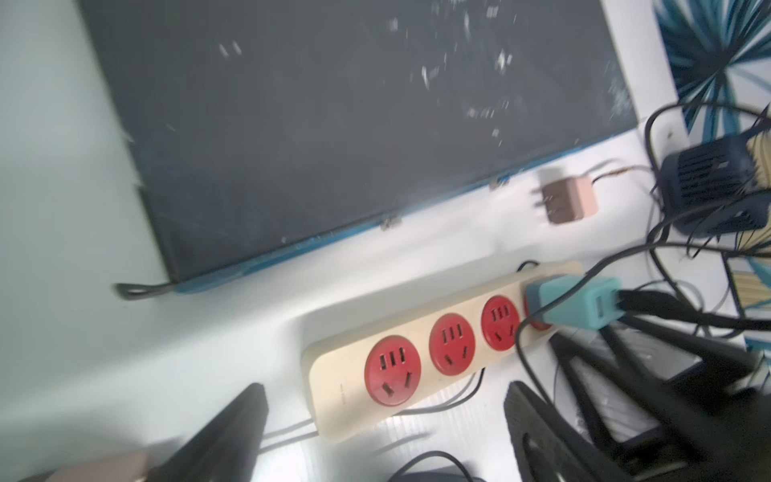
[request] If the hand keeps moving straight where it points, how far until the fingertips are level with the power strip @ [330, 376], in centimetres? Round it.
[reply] The power strip @ [330, 376]: 4 centimetres.
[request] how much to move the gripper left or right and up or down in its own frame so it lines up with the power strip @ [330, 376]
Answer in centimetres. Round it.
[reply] Move the gripper 3 centimetres left and 4 centimetres down.
